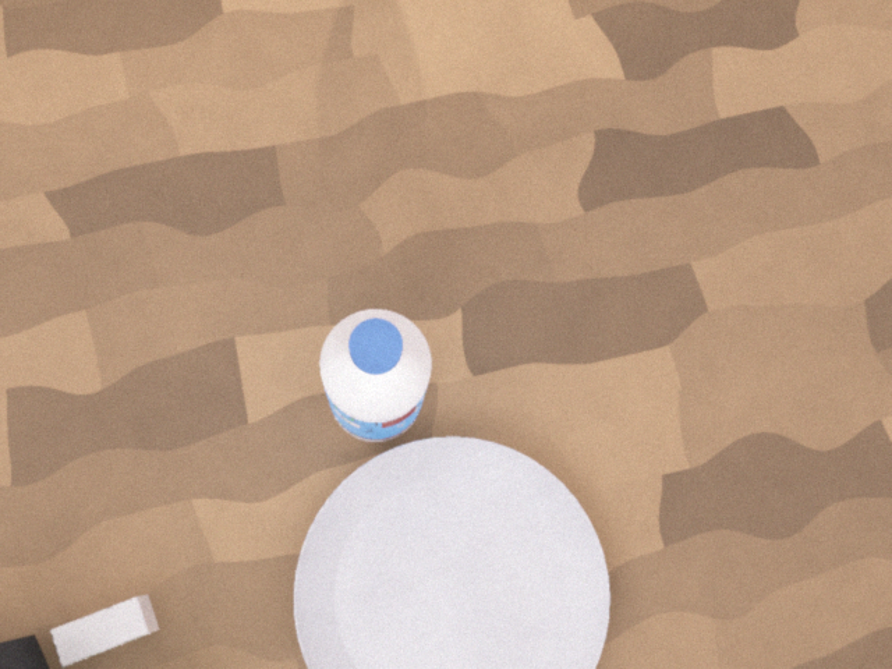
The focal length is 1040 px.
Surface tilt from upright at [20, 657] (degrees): 0 degrees
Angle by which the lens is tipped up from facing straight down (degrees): 12 degrees
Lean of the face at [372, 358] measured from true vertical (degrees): 90 degrees
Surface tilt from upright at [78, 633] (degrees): 90 degrees
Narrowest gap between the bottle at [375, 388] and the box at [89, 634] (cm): 18 cm
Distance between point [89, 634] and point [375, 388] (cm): 27 cm
